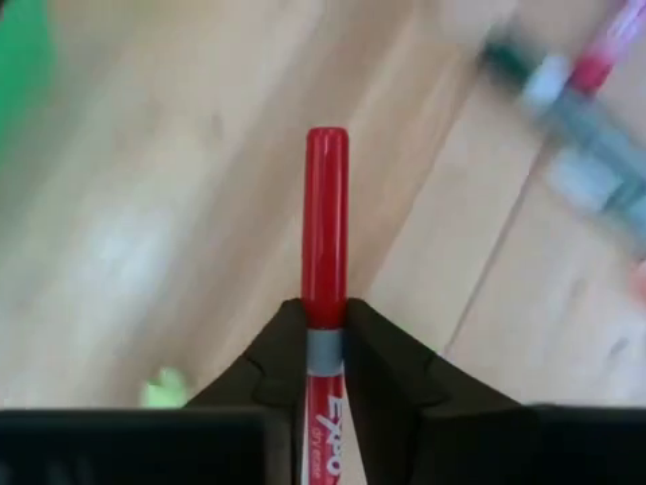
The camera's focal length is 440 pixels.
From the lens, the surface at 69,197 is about 0.172 metres away.
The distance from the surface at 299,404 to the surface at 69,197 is 0.154 metres.
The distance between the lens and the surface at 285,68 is 0.199 metres.
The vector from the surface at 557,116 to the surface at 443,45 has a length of 0.064 metres.
